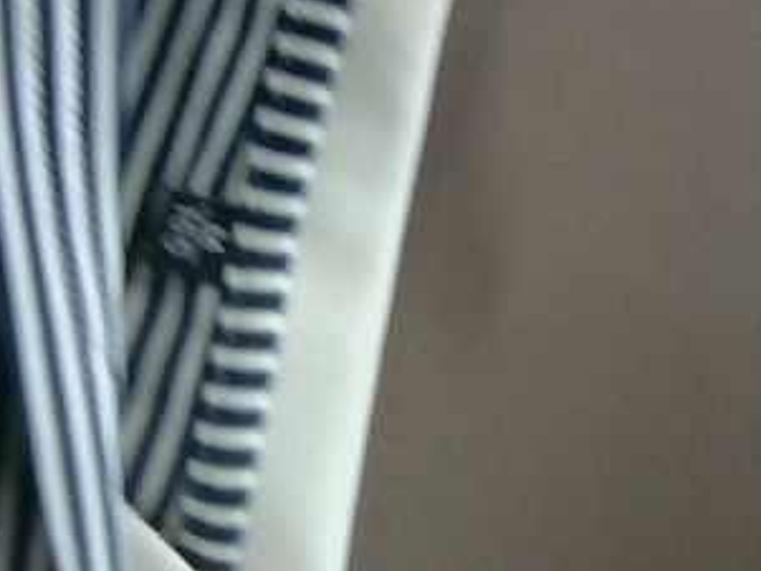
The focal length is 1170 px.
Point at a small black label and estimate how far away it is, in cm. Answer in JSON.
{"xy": [183, 231], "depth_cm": 19.7}
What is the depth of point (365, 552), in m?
0.222
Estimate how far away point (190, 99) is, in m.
0.197
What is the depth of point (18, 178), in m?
0.181
